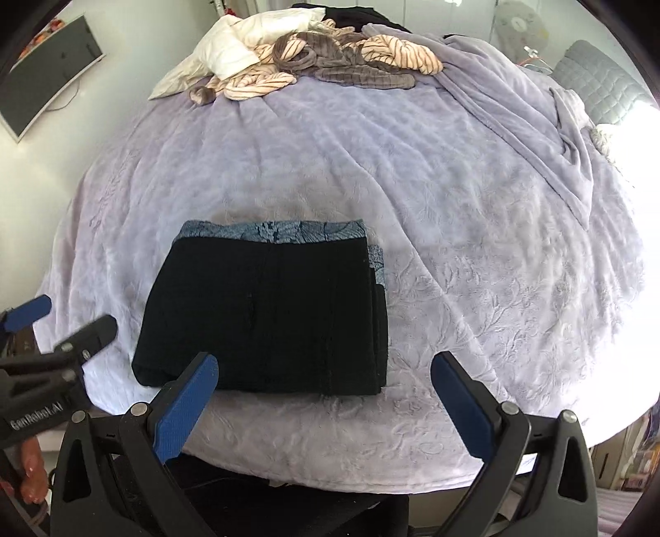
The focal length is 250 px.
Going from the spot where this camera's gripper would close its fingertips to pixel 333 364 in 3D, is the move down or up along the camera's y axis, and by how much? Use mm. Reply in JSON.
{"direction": "down", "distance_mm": 36}

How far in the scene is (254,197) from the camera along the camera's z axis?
0.371 metres

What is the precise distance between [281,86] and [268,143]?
0.249 m

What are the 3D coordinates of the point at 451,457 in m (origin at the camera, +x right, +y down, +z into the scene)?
(0.143, 0.198, 0.208)

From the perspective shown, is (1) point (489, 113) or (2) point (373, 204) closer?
(2) point (373, 204)

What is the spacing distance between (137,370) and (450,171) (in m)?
0.550

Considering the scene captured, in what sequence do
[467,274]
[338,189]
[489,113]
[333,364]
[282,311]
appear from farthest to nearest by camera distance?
[489,113]
[338,189]
[467,274]
[282,311]
[333,364]

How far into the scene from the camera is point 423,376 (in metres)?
0.258

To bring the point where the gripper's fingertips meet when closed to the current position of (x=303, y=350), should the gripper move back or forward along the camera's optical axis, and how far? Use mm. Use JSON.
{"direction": "forward", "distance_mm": 98}

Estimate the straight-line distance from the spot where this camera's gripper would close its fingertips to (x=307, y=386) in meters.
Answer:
0.101

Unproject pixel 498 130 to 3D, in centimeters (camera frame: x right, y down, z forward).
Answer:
(41.2, -36.0, 41.7)

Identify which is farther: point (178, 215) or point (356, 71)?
point (356, 71)

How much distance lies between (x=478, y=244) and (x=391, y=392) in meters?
0.245

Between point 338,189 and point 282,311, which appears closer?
point 282,311

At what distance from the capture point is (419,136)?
407mm

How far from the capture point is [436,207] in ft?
1.156

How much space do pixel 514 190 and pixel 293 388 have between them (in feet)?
1.629

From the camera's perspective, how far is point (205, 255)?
270 millimetres

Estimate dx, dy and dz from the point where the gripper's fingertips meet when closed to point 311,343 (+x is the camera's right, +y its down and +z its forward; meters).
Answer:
(-0.014, 0.020, 0.100)

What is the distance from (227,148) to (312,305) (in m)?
0.371

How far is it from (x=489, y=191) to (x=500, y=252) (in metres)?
0.126

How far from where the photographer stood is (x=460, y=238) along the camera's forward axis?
0.331 metres

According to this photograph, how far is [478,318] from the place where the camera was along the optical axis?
0.282 meters

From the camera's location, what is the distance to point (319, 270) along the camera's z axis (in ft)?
0.864

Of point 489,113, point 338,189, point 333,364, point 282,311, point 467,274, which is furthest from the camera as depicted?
point 489,113

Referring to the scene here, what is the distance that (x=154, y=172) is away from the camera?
420mm

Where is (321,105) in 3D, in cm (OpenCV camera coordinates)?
(-0.8, -37.9, 45.2)
